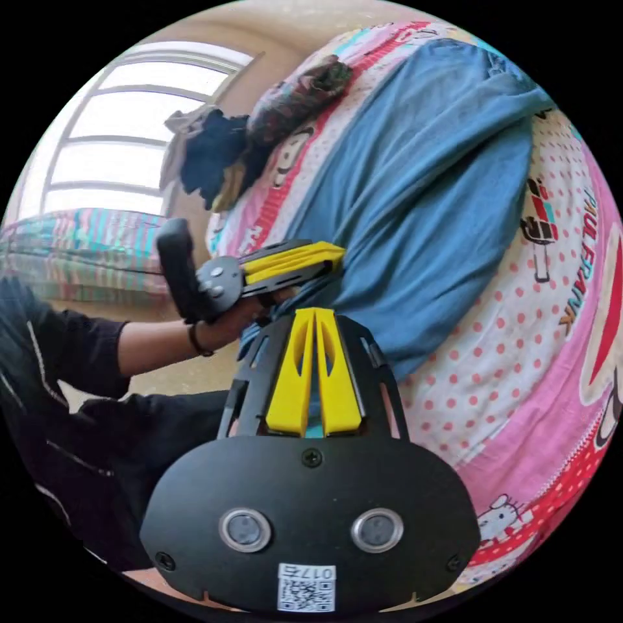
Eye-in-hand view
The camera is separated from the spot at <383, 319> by 6.6in.
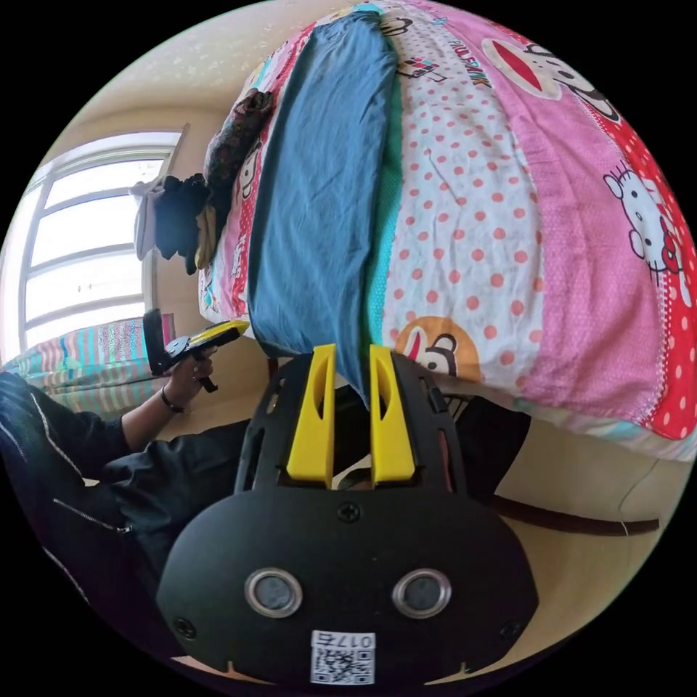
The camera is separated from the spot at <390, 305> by 6.0in.
